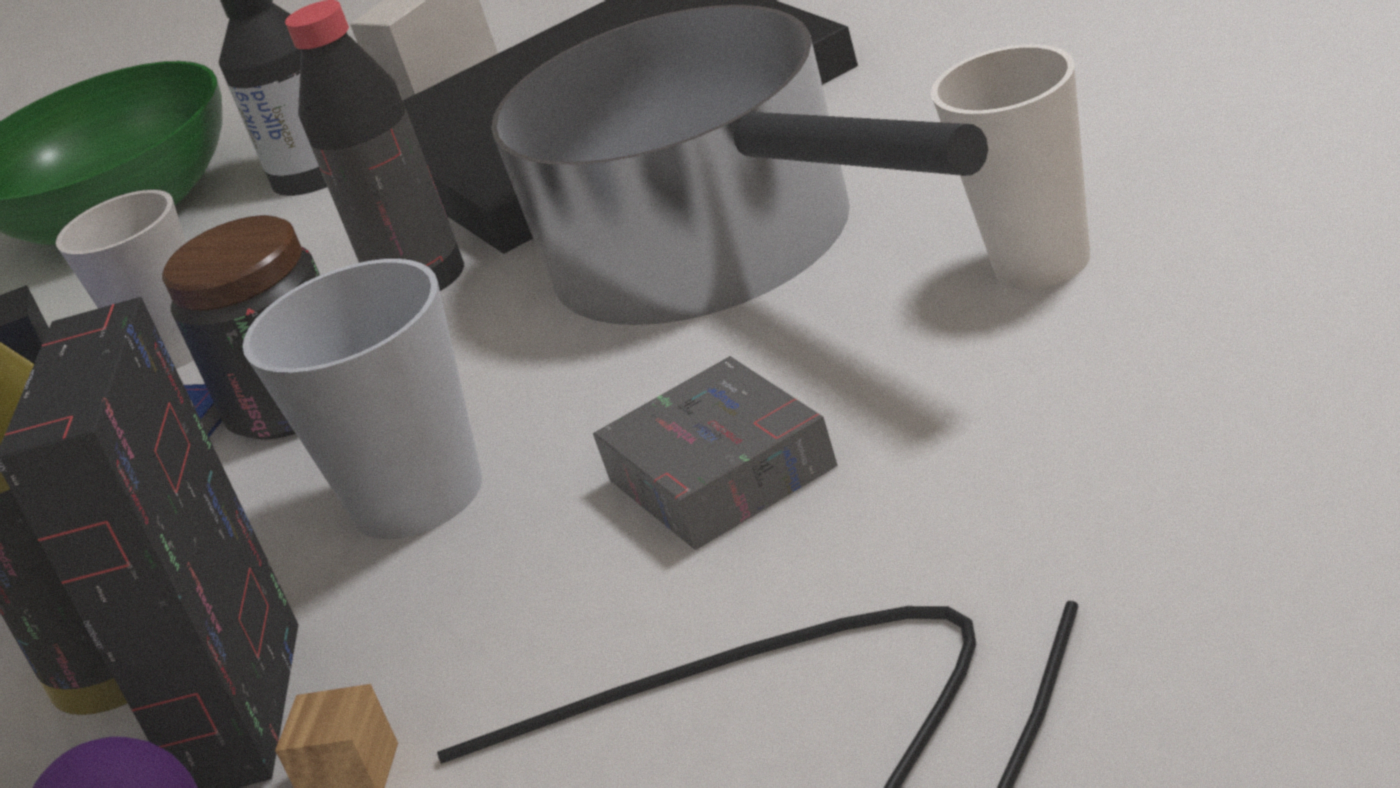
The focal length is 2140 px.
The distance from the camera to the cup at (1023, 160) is ninety-six centimetres.
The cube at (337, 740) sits eighty-one centimetres from the camera.
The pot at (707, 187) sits one hundred three centimetres from the camera.
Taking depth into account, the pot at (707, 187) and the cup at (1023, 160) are sixteen centimetres apart.
